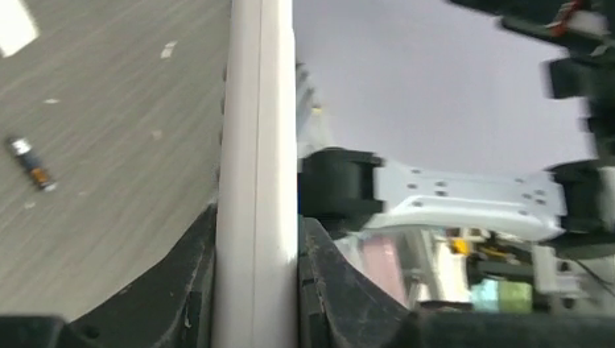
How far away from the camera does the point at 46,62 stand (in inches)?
15.22

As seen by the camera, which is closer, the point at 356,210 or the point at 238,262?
the point at 238,262

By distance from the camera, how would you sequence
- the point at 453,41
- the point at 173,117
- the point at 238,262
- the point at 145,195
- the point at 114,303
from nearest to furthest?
the point at 114,303, the point at 238,262, the point at 145,195, the point at 173,117, the point at 453,41

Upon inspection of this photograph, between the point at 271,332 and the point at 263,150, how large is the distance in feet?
0.127

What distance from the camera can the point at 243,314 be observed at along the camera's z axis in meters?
0.102

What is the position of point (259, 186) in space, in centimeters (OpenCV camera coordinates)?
(-1.0, 0.3, 11.7)

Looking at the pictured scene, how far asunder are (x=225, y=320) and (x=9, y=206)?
30.0cm

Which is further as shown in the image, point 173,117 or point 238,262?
point 173,117

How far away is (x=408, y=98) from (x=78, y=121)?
54.8cm

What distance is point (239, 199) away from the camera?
0.115 metres

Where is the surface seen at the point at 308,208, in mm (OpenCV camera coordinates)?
(-1, 34, 567)

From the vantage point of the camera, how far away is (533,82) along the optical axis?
79.6 centimetres

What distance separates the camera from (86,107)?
420mm

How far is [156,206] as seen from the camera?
0.490 metres

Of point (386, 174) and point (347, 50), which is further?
point (347, 50)

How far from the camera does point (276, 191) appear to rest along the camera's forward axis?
11.7 cm

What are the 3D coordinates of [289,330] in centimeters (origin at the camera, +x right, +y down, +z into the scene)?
(-0.3, 2.8, 10.2)

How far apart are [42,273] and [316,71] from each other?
0.574 metres

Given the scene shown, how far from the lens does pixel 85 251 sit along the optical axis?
40.5cm

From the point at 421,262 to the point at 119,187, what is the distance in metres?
1.058

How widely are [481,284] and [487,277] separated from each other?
0.054 m

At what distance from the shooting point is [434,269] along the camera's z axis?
4.980ft

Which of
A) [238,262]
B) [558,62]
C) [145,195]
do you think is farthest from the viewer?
[145,195]
